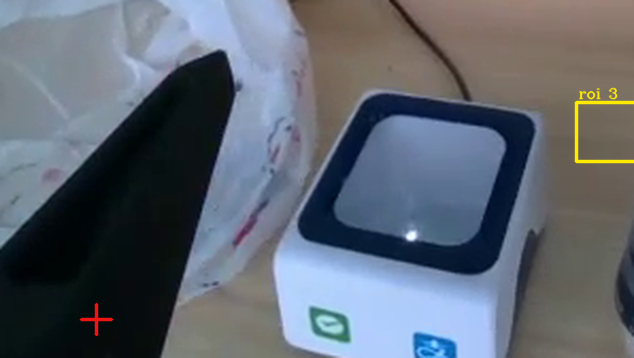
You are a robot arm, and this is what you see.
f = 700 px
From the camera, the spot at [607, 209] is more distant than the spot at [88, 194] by 261mm.
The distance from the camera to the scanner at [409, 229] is 292mm.
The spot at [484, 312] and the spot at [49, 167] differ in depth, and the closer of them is the spot at [484, 312].
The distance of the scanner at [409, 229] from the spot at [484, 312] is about 48mm.
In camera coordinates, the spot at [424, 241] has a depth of 284mm.
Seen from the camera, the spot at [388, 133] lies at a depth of 330mm.
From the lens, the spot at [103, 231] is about 89mm away.
